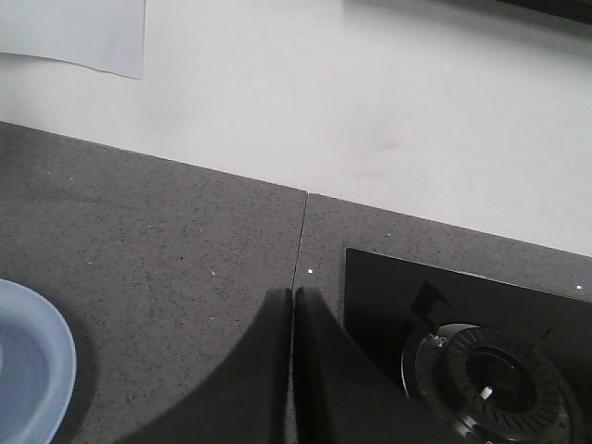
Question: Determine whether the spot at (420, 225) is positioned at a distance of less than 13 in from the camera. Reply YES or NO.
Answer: NO

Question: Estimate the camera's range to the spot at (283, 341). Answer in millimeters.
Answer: Close to 88 mm.

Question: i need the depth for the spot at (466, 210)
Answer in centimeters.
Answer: Looks like 64.1 cm.

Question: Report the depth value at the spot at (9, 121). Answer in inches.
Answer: Approximately 25.3 in.

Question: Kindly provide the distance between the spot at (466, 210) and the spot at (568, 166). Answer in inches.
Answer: Around 5.2 in.

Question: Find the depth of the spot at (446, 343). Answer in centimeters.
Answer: Somewhere near 46.2 cm.

